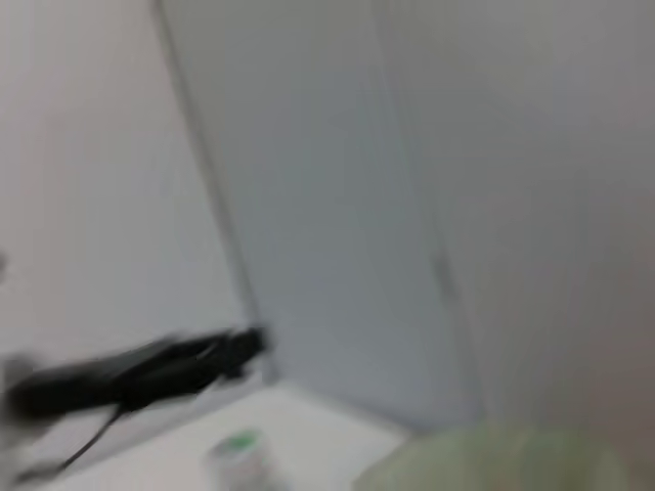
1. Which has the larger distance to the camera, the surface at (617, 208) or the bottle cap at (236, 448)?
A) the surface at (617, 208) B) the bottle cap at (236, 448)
A)
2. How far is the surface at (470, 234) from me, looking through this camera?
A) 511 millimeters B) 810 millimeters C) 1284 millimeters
A)
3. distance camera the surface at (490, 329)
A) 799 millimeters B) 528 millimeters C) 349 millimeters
B)
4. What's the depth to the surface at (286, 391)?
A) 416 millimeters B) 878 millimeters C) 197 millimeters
B)
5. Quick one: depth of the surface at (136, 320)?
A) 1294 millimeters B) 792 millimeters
B)
